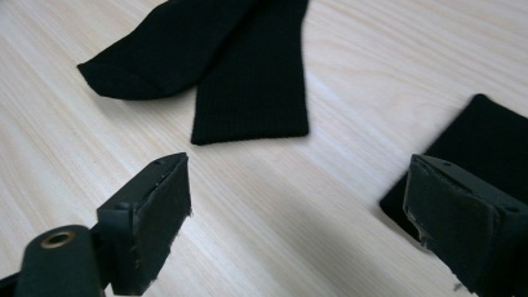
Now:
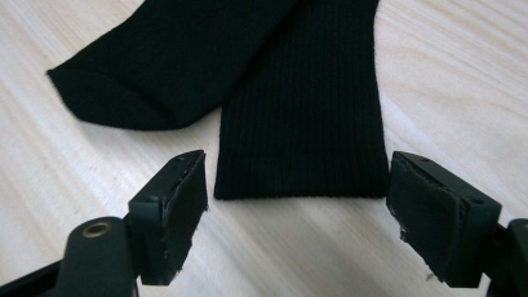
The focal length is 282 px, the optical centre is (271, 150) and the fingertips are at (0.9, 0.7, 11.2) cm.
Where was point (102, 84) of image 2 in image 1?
[114, 72]
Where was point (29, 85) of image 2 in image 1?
[60, 81]
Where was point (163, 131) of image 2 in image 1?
[155, 99]
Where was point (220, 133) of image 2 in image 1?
[196, 102]
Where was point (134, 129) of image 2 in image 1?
[136, 100]
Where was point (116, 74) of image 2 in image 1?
[124, 67]
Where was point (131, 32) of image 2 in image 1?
[135, 40]
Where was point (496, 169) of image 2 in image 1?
[382, 113]
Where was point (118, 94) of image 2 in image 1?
[125, 78]
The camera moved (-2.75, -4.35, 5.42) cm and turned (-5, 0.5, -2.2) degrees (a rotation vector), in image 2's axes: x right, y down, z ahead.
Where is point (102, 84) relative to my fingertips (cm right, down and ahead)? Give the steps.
In image 1: (114, 72)
Lens distortion: small
Corrected for the turn = (114, 72) rotated by (5, -0.5, 2.2) degrees = (110, 38)
Shift in y = 38 - 84 = -46 px
Pixels from centre = 38 - 150 = -112 px
Depth = (focal length · move down - pixels from centre · move ahead) / shift = (282 · (-4.35) - (-112) · 5.42) / (-46) = (-1226.7 - (-607.04)) / (-46) = -619.66 / (-46) = 13.5 cm
Right of the camera = (x - centre x) · depth / focal length = (102 - 271) · 13.5 / 282 = -8.1 cm
Down from the camera = (y - centre y) · depth / focal length = (84 - 150) · 13.5 / 282 = -3.2 cm
From the fingertips = (right, down, depth) - fingertips = (-8.1, -3.2, 13.5) - (0.9, 0.7, 11.2) = (-9.0, -3.9, 2.3) cm
Would closing now pinch that exact spot? no
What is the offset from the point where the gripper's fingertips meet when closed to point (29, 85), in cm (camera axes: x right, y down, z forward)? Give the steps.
In image 1: (60, 81)
Lens distortion: small
Corrected for the turn = (60, 81) rotated by (5, -0.5, 2.2) degrees = (54, 45)
Shift in y = 45 - 85 = -40 px
Pixels from centre = 45 - 150 = -105 px
Depth = (focal length · move down - pixels from centre · move ahead) / shift = (282 · (-4.35) - (-105) · 5.42) / (-40) = (-1226.7 - (-569.1)) / (-40) = -657.6 / (-40) = 16.4 cm
Right of the camera ≈ -14.3 cm
Down from the camera ≈ -3.8 cm
From the fingertips = (right, down, depth) - fingertips = (-14.3, -3.8, 16.4) - (0.9, 0.7, 11.2) = (-15.2, -4.5, 5.2) cm
Would closing now pinch that exact spot? no
